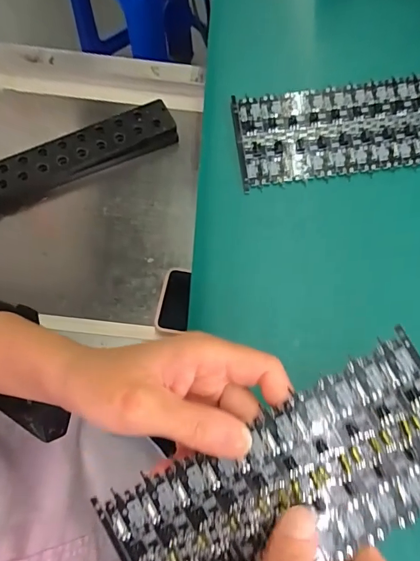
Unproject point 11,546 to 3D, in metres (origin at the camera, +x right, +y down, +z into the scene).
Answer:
(-0.145, 0.195, 0.272)

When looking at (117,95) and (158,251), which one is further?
(117,95)

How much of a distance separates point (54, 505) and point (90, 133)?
0.449 meters

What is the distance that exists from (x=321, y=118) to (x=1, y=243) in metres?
0.426

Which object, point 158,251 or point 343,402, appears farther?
point 158,251

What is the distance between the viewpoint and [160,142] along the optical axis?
588mm

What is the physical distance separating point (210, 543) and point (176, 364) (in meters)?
0.083

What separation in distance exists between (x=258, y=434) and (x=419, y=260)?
0.242m

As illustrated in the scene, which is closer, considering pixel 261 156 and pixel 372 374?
pixel 372 374

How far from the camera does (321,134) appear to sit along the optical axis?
32.0 centimetres

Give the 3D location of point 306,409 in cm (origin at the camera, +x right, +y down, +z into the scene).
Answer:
(4.5, 6.0, 17.4)

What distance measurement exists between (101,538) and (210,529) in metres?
0.215

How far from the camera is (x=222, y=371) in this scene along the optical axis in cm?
18.1

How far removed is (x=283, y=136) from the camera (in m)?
0.323

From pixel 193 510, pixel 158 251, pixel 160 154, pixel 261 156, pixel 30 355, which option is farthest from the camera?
pixel 160 154

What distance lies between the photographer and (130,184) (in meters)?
0.576

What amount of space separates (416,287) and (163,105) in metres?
0.417

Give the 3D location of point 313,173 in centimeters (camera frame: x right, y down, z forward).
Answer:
(7.6, -7.1, 30.8)

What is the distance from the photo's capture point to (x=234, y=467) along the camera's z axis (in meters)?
0.170

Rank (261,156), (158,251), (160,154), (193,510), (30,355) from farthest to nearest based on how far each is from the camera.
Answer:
(160,154)
(158,251)
(261,156)
(30,355)
(193,510)

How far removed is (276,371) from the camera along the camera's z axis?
0.181 metres

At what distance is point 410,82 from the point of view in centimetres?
32.8

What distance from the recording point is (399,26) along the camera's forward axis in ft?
1.468
